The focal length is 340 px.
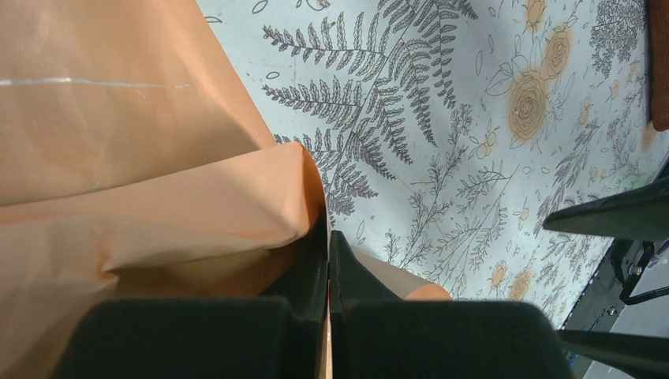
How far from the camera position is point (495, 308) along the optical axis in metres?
0.03

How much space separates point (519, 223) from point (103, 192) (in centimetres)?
24.6

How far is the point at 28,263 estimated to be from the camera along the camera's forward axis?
102mm

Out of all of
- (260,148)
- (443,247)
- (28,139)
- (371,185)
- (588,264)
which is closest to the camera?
(28,139)

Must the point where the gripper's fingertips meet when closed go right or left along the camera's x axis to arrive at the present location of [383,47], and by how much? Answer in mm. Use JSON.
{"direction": "right", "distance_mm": 22}

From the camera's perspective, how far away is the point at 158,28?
10.2 centimetres

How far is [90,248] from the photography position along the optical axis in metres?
0.11

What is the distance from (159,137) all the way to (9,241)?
0.166ft

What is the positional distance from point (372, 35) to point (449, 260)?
0.452 ft

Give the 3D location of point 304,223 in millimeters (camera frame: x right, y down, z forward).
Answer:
(-14, 13, 147)

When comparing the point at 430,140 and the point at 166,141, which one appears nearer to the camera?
the point at 166,141

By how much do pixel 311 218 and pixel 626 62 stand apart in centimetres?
29.4

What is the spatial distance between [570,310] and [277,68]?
367 millimetres

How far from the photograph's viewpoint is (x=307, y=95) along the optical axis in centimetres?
13.4

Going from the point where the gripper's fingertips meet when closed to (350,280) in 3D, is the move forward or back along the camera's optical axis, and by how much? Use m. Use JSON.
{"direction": "back", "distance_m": 0.061}

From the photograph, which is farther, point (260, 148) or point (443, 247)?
point (443, 247)

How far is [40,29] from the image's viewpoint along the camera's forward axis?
0.295ft

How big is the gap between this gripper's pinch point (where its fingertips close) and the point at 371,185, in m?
0.03

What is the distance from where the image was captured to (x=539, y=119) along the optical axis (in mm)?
222

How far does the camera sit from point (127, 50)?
0.10 m

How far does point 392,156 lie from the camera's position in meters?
0.17

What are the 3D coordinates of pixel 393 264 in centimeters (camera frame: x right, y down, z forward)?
(3.1, 3.8, 18.3)

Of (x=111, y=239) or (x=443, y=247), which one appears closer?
(x=111, y=239)

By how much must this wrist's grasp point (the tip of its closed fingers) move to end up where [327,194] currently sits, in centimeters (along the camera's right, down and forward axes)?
(-0.2, -1.8, 0.1)

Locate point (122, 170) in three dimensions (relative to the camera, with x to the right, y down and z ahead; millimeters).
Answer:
(-70, -7, 110)

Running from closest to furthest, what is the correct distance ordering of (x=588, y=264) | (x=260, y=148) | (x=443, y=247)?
(x=260, y=148), (x=443, y=247), (x=588, y=264)

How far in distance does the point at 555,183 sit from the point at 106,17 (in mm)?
284
